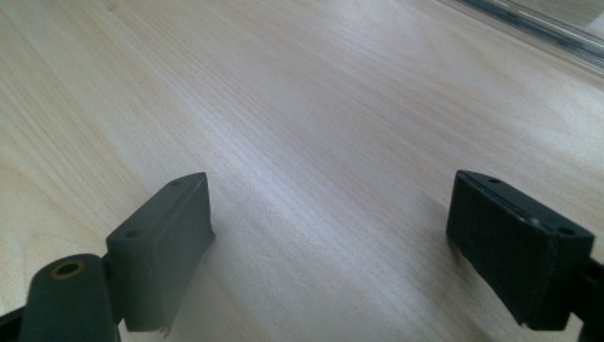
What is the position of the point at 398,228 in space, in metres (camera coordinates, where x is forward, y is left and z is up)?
(0.103, -0.032, -0.019)

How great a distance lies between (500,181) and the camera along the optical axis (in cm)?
7.7

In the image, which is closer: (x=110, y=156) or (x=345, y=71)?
(x=110, y=156)

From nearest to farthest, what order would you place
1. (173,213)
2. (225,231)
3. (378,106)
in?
(173,213), (225,231), (378,106)

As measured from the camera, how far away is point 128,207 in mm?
108

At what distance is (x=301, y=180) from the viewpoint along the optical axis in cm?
11.2

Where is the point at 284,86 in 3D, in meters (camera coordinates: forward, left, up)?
(0.135, 0.008, 0.037)

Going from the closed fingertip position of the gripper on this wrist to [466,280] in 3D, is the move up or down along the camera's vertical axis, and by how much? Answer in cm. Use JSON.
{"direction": "down", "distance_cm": 2.7}

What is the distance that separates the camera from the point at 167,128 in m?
0.125

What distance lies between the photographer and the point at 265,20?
0.158 meters

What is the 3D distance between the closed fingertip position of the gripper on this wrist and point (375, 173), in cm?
1.9

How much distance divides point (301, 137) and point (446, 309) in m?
0.075

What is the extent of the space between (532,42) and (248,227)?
6.15 inches

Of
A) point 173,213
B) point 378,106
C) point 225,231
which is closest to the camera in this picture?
point 173,213

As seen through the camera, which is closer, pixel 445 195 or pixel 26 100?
pixel 445 195

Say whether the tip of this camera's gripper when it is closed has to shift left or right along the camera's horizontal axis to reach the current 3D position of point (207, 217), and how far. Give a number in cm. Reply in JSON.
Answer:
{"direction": "left", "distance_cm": 3.8}

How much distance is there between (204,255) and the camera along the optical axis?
3.90 inches

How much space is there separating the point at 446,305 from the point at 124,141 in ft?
0.419

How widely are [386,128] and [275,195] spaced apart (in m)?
0.052

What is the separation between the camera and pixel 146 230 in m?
0.059

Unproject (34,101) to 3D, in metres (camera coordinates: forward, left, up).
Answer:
(0.133, 0.116, 0.030)

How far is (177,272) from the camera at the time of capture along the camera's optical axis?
67 millimetres

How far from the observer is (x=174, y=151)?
0.119 meters

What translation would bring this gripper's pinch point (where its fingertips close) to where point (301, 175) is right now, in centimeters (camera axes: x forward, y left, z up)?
(0.1, 0.9, 0.5)

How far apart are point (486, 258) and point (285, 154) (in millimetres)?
72

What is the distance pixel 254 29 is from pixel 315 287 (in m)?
0.125

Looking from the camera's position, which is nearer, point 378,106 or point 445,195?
point 445,195
